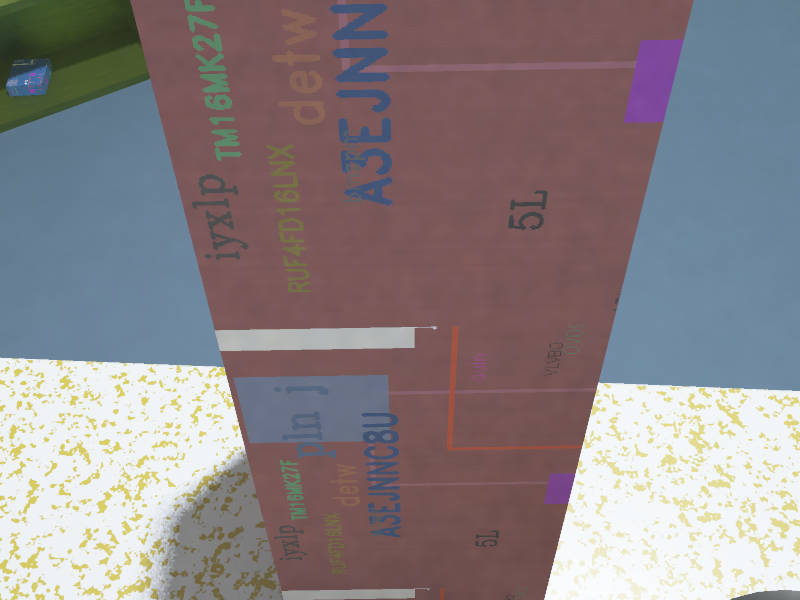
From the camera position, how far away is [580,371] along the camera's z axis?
0.178 meters

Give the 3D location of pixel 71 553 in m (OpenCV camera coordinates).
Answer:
(-0.095, 0.073, 0.280)

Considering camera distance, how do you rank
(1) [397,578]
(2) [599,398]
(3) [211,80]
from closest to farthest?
(3) [211,80] < (1) [397,578] < (2) [599,398]

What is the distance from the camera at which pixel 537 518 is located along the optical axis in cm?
22.2

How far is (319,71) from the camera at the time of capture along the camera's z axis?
0.415 feet

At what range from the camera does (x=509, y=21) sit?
0.397 feet

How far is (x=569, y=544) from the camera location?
28.0 cm

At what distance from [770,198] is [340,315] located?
1.702 meters

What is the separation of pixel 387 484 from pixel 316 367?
0.045 metres

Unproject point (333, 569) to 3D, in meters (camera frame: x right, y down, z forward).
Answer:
(-0.017, 0.067, 0.242)

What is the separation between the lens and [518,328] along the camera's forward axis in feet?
0.553

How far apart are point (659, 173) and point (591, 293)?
1.679m

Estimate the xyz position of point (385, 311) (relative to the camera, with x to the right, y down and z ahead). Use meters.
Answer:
(-0.002, 0.002, 0.164)

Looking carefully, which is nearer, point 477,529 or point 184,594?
point 477,529

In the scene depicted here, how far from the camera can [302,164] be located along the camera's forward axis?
0.456 ft

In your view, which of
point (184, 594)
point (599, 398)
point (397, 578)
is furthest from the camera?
point (599, 398)

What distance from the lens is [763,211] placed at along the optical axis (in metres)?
1.698

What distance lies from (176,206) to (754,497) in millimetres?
1539

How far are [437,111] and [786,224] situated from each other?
5.530ft

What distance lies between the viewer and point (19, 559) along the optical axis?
0.279 m

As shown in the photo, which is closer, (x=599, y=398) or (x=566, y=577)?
(x=566, y=577)

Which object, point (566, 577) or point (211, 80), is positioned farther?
point (566, 577)

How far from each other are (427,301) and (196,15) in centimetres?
6.3
